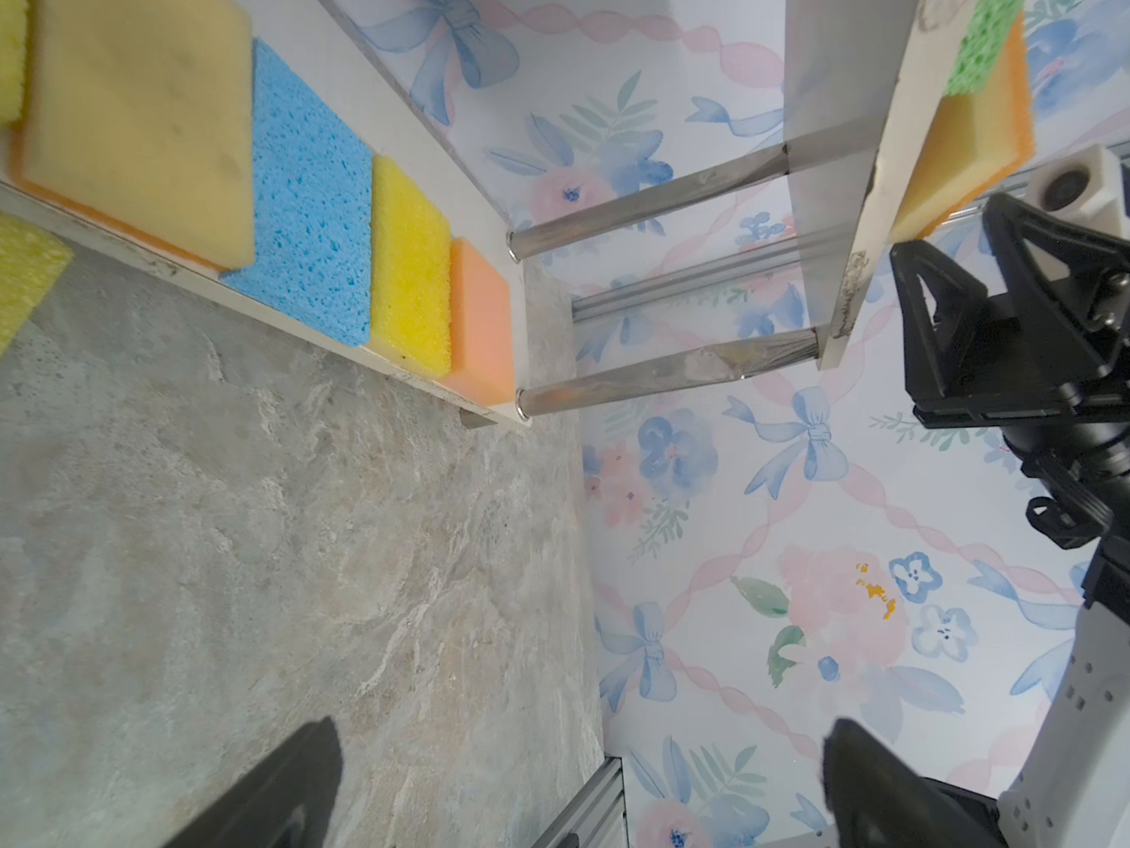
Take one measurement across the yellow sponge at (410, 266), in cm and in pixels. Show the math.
Actual size: about 12.0 cm
Edges: (410, 179), (410, 370)
Size in the image = 370 - 179 = 191 px
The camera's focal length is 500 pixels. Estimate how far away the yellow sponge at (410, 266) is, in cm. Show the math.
Depth = focal length * actual size / size in the image = 500 * 12.0 / 191 = 31.4 cm
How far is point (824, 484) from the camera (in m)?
0.766
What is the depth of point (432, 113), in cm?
55.8
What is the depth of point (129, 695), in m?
0.227
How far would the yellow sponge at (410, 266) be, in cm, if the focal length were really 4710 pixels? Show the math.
Depth = focal length * actual size / size in the image = 4710 * 12.0 / 191 = 295.9 cm
